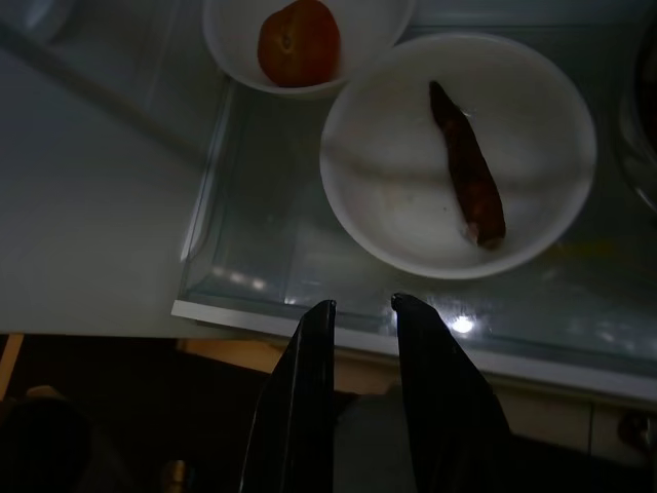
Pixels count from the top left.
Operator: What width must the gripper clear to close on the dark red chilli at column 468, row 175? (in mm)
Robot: approx. 22 mm
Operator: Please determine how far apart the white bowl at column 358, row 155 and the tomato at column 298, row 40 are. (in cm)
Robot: approx. 8.9 cm
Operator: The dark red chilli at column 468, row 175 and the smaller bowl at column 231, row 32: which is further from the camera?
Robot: the smaller bowl
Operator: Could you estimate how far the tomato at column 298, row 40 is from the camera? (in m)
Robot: approx. 0.282 m
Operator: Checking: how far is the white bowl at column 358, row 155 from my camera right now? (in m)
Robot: approx. 0.279 m
